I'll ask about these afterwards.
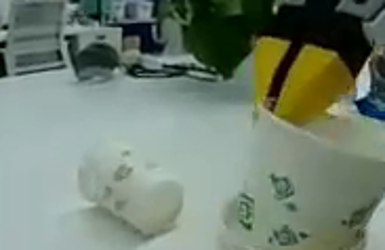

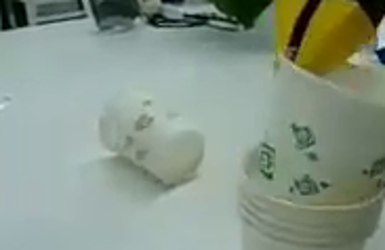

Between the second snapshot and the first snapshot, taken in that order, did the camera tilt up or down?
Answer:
Up
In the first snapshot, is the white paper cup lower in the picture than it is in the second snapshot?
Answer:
Yes
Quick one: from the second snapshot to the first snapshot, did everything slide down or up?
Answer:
Down
